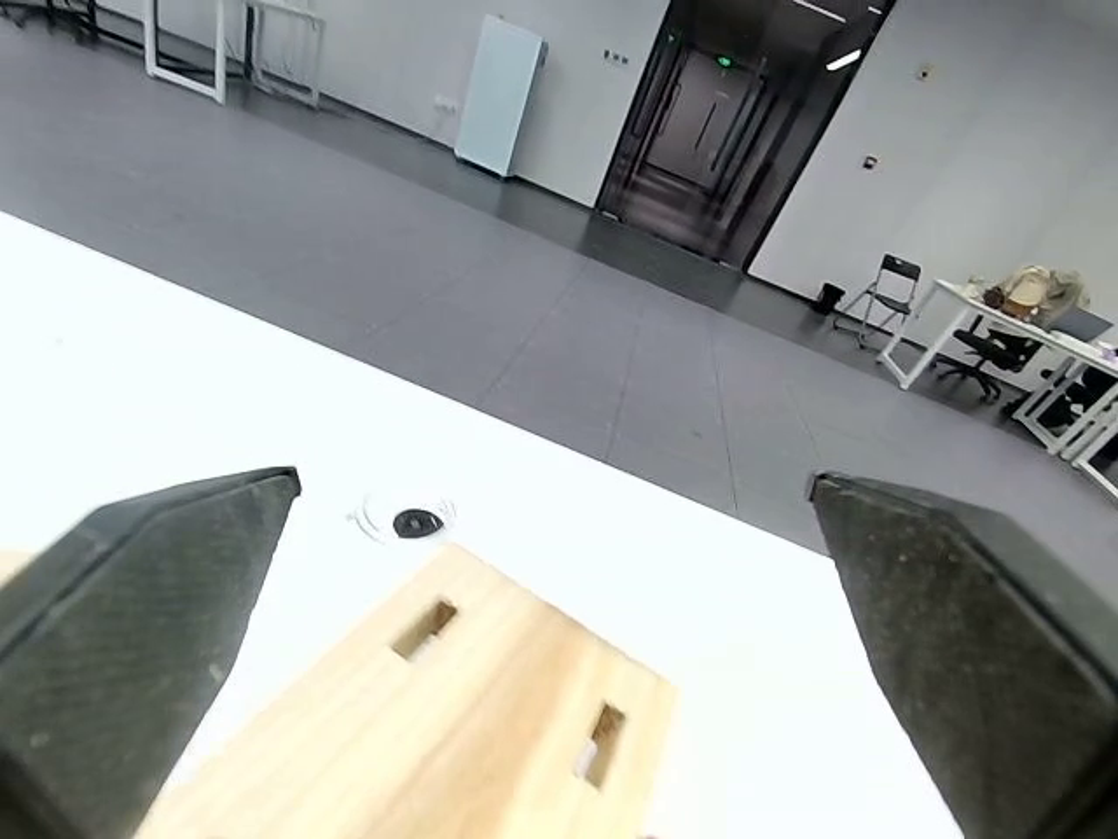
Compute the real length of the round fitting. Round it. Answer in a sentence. Physically, the round fitting is about 7cm in length.
